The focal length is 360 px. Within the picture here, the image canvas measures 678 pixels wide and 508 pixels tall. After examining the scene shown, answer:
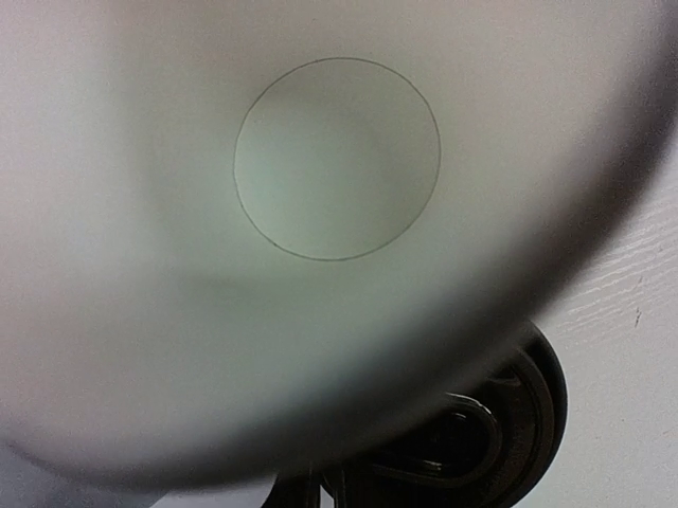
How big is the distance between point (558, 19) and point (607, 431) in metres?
0.204

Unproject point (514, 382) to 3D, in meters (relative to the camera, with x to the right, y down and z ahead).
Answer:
(0.055, 0.040, 0.093)

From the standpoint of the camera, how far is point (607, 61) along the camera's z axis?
124 millimetres

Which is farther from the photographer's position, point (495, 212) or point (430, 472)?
point (495, 212)

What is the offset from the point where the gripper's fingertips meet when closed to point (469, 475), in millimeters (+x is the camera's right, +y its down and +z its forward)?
(45, 20, 0)

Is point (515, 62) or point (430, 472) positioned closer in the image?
point (430, 472)

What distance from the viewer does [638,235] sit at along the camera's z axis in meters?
0.122

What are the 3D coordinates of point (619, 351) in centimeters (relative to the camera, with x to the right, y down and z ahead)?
(13.3, 4.8, 12.3)

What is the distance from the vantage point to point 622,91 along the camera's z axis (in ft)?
0.404

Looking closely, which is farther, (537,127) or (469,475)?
(537,127)

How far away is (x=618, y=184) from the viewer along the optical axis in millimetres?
125

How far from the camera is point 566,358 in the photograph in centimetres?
13.1

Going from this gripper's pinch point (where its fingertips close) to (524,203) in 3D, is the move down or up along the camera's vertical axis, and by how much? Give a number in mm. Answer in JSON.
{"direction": "up", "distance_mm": 71}

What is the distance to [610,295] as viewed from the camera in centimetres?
12.6

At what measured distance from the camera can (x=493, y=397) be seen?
3.68 inches

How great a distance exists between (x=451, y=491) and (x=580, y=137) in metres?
0.153

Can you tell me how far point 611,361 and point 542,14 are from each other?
0.559ft

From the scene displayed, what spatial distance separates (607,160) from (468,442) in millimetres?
134

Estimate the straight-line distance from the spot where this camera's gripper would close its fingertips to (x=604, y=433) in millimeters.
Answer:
141

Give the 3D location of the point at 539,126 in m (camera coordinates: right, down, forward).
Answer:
(0.093, -0.054, 0.135)

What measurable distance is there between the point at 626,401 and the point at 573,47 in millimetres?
173

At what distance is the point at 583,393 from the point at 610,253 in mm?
65

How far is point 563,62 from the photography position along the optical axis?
0.131m

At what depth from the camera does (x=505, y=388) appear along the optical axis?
9.3 centimetres
